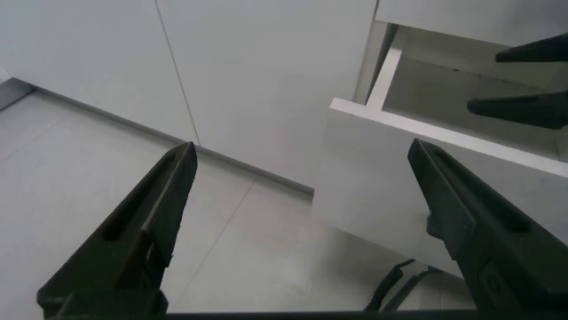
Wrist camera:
**Which lies at a shorter distance from the camera: the surface at (85, 151) or the surface at (283, 142)?**
The surface at (283, 142)

**Which would the camera see as farther away: the surface at (69, 78) or the surface at (260, 67)?**
The surface at (69, 78)

**The surface at (73, 84) or the surface at (439, 207): which one is farther away from the camera?**
The surface at (73, 84)

**From this vantage point, how far off is the surface at (95, 206)? (in cm) A rough figure will do.**
~83 cm

